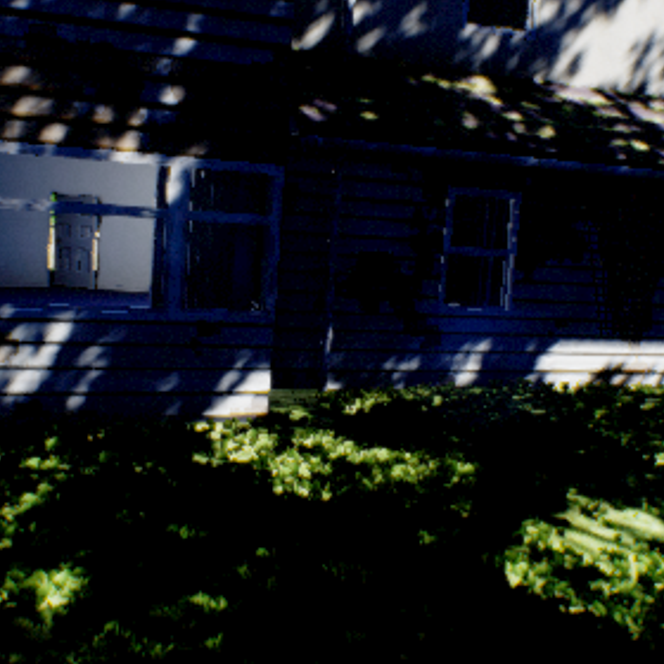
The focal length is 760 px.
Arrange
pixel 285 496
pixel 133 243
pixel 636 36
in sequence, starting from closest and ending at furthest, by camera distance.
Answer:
pixel 285 496
pixel 636 36
pixel 133 243

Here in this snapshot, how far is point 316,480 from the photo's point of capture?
6286 mm

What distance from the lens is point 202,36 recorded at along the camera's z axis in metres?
7.10

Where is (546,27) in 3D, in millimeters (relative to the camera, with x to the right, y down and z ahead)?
(2711, -3880, 9477)

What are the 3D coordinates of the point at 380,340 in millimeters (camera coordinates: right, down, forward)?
(587, 84, 9468)

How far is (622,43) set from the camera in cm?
986

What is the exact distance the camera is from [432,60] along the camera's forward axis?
29.8ft

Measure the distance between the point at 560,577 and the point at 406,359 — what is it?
4.63 metres

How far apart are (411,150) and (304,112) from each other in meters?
1.16

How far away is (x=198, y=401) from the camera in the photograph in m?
7.69

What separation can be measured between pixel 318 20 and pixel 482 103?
7.00 feet

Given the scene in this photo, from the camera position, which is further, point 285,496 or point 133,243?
point 133,243

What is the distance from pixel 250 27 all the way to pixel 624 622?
5.91 m

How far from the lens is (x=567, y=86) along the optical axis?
9.65 metres

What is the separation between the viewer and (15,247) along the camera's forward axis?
56.2 feet

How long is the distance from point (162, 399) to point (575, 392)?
17.4 ft

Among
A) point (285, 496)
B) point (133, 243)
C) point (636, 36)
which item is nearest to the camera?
point (285, 496)

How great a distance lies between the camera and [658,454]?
26.1ft

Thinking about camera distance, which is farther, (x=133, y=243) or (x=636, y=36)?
(x=133, y=243)

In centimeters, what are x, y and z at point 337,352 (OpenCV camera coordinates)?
(6, 23, 931)

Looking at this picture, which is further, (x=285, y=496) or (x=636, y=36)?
(x=636, y=36)

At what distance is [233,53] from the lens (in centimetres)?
722

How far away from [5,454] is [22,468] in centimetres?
38
